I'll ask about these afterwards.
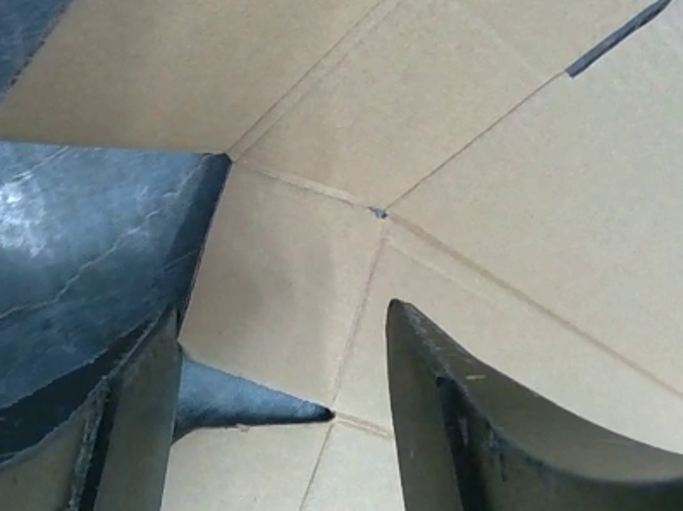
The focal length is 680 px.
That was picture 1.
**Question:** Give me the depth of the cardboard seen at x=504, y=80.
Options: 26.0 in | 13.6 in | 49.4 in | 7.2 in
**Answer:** 7.2 in

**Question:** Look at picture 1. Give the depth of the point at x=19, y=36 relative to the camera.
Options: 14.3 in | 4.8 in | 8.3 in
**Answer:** 4.8 in

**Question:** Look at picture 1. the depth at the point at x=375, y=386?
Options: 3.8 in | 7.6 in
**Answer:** 7.6 in

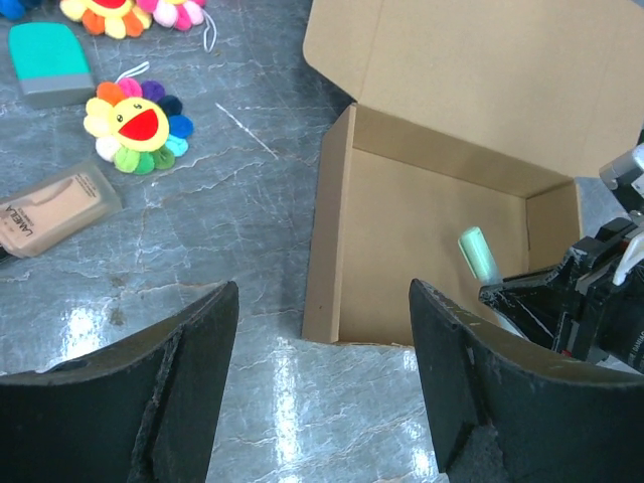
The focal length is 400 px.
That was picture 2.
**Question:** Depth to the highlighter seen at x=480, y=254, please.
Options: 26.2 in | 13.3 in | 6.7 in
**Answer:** 13.3 in

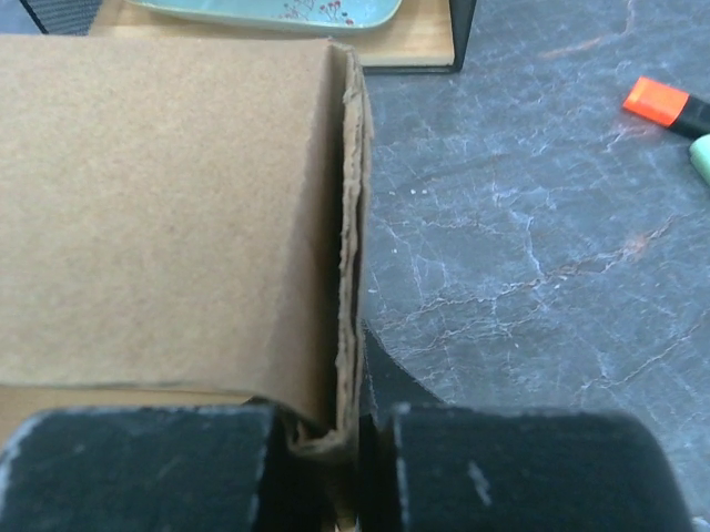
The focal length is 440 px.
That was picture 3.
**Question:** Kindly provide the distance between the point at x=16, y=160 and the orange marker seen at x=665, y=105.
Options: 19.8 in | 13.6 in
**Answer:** 13.6 in

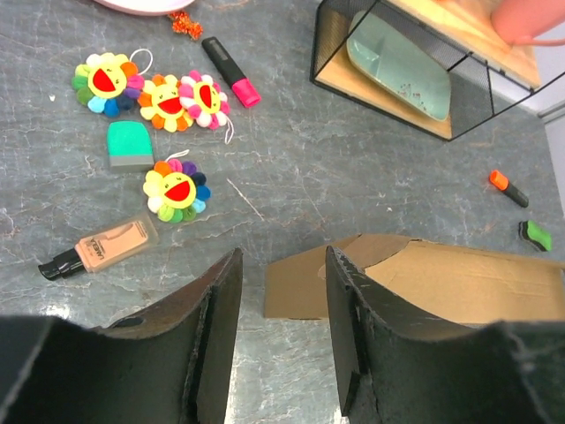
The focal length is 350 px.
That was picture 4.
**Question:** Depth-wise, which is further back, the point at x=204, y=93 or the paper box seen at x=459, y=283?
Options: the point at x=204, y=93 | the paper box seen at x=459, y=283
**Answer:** the point at x=204, y=93

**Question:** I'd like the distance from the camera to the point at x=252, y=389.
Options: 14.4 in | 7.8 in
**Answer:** 14.4 in

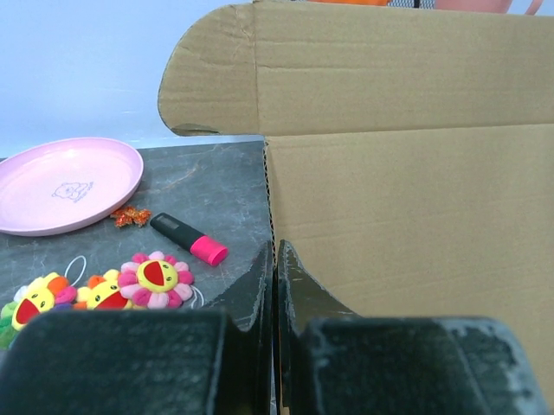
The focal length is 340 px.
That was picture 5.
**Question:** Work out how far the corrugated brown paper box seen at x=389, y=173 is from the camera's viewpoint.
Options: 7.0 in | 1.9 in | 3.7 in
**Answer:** 7.0 in

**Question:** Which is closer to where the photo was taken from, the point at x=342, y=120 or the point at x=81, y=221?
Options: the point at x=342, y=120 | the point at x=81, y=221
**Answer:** the point at x=342, y=120

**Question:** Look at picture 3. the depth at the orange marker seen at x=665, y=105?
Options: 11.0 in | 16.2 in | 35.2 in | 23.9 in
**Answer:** 11.0 in

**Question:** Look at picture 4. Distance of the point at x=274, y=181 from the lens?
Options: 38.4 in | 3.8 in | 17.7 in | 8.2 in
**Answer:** 17.7 in

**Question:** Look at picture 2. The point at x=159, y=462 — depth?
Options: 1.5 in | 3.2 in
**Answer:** 3.2 in

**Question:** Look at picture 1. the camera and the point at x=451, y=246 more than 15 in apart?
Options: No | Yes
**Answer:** No

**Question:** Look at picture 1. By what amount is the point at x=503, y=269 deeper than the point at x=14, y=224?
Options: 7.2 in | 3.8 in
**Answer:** 3.8 in

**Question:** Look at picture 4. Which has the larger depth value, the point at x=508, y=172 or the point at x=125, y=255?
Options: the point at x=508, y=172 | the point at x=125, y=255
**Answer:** the point at x=508, y=172

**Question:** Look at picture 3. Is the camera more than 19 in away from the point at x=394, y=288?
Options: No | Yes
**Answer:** No

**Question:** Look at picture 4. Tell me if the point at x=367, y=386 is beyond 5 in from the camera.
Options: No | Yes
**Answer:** No

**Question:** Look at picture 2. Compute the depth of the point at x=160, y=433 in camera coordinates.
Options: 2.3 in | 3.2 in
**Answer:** 3.2 in

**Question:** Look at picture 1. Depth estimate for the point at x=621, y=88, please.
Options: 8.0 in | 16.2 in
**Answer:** 8.0 in

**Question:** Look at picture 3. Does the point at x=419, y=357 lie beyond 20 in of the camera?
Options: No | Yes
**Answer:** No

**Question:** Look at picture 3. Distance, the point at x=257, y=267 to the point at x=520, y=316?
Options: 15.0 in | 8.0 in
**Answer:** 8.0 in

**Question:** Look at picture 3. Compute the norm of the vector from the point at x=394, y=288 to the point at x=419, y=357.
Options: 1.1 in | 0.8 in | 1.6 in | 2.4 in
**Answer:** 1.6 in

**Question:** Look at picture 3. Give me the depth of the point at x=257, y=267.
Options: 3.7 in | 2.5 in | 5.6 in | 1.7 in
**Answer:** 2.5 in

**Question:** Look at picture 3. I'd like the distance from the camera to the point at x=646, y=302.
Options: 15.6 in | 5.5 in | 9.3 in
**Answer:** 9.3 in

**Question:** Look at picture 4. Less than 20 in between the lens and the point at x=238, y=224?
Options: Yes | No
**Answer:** Yes

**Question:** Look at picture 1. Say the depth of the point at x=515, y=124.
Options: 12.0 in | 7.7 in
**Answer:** 7.7 in

